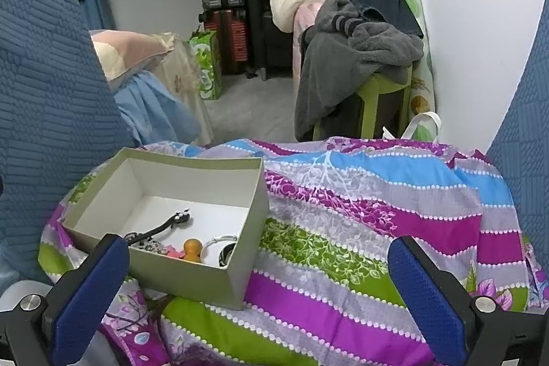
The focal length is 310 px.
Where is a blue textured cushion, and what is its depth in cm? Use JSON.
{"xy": [20, 112], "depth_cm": 33.8}
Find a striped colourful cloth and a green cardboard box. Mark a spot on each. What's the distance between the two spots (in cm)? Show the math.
Striped colourful cloth: pixel (323, 331), depth: about 31.7 cm
Green cardboard box: pixel (202, 41), depth: about 150.4 cm
Gap across the image: about 83.2 cm
Depth gap = 150.4 - 31.7 = 118.7 cm
Total distance = sqrt(gap across the image^2 + depth gap^2) = sqrt(83.2^2 + 118.7^2) = 145.0 cm
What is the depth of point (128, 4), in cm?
223.6
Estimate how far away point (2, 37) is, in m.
0.29
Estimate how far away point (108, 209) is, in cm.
45.1
